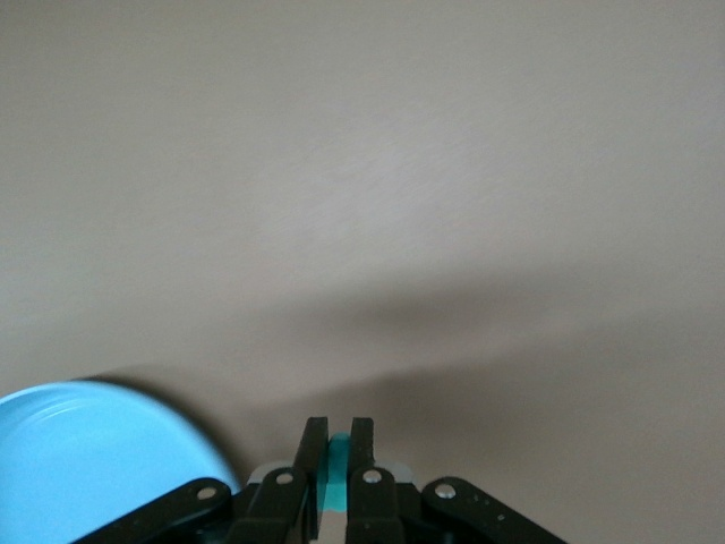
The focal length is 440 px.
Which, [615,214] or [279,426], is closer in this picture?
[615,214]

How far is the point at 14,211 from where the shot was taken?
0.889 feet

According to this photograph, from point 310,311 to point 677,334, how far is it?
8.43 inches

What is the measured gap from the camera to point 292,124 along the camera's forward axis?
0.256 m

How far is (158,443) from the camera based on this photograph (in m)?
0.267

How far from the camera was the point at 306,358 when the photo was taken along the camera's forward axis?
26.6 cm

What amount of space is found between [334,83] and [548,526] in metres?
0.294

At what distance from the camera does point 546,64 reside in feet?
0.804

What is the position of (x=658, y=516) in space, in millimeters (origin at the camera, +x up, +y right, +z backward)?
(-143, 175, -260)

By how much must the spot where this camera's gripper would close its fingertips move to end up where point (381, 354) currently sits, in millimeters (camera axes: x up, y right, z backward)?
(16, 19, -99)

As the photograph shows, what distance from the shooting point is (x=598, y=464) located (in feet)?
0.853

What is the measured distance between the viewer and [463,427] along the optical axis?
0.864 feet

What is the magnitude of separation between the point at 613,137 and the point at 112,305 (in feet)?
1.028

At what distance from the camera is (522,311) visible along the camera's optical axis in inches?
10.08

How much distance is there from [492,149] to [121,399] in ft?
0.858

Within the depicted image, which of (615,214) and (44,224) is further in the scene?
(44,224)

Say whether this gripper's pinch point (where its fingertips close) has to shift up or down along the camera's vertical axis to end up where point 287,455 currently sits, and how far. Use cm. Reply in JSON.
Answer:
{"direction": "down", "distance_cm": 4.8}

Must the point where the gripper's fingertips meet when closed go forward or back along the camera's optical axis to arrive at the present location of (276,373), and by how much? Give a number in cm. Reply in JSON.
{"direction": "forward", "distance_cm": 10.3}

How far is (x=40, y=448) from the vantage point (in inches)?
10.69

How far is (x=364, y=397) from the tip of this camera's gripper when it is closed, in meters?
0.103

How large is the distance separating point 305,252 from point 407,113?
3.92 inches

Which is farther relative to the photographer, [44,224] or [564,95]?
[44,224]

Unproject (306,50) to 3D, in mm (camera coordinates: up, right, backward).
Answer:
(131, -35, -253)

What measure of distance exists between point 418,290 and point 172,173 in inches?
6.42

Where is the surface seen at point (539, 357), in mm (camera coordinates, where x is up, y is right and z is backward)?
(-47, 102, -258)
